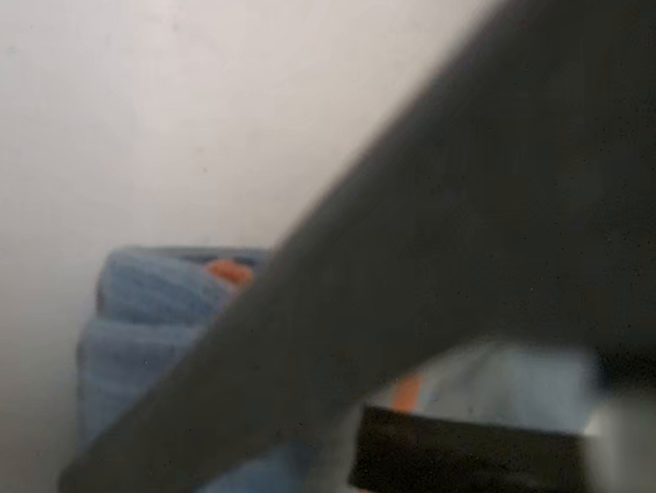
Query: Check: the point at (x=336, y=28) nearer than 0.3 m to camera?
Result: Yes.
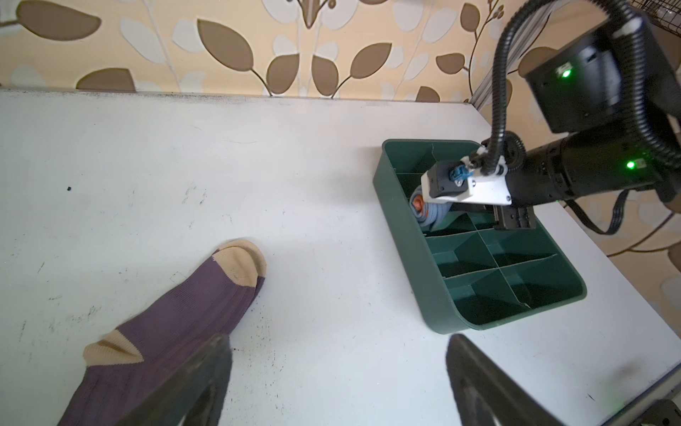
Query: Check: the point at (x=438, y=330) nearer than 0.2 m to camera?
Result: No.
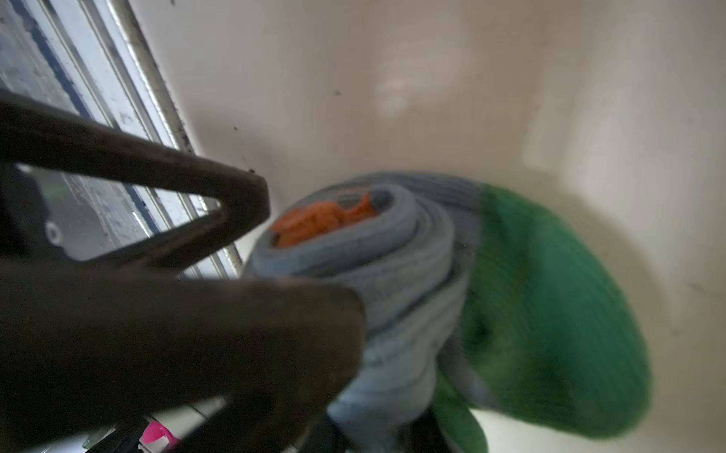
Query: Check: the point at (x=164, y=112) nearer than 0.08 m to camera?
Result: No.
